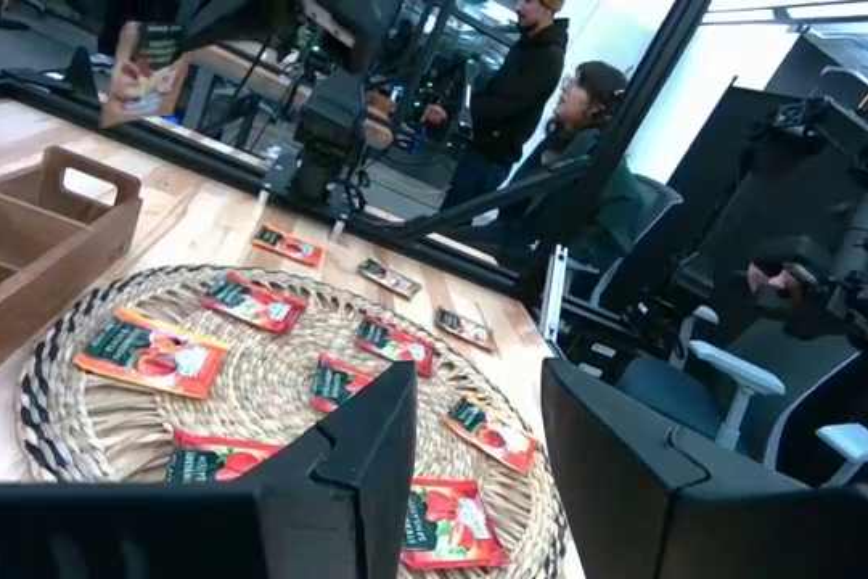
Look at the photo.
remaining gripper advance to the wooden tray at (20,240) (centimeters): 24.5
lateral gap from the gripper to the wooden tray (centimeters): left 29.4
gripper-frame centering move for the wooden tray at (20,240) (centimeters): left 29.4, then down 3.0
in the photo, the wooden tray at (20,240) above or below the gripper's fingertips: above
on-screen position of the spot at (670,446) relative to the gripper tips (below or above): below
